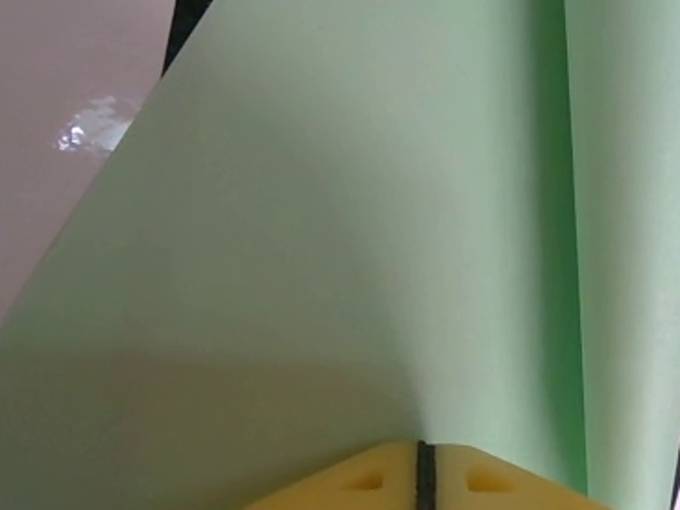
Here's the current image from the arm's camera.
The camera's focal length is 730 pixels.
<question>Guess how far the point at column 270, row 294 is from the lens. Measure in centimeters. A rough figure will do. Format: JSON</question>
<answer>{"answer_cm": 8}</answer>
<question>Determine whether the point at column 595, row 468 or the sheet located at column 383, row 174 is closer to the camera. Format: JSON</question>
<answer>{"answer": "sheet located at column 383, row 174"}</answer>
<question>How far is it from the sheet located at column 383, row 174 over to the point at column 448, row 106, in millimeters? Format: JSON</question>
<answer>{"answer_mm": 12}</answer>
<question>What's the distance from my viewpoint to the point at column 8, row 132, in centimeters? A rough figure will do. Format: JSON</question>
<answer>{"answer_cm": 7}</answer>
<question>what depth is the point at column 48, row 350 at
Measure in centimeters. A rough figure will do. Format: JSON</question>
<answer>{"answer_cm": 7}</answer>
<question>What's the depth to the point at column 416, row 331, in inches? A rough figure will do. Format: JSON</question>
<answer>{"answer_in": 4}</answer>
